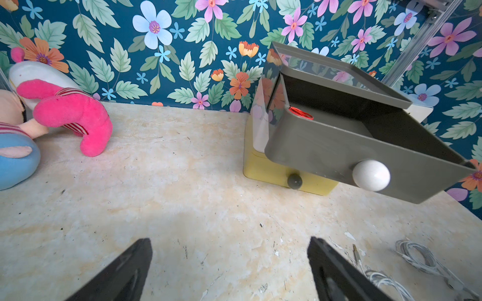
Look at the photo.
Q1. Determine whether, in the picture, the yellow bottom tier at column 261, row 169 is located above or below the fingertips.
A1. above

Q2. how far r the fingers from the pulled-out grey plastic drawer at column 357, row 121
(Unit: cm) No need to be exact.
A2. about 34 centimeters

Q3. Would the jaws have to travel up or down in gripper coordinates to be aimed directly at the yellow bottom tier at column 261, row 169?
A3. down

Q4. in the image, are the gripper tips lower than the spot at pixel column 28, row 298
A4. no

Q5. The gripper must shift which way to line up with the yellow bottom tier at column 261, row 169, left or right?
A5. right

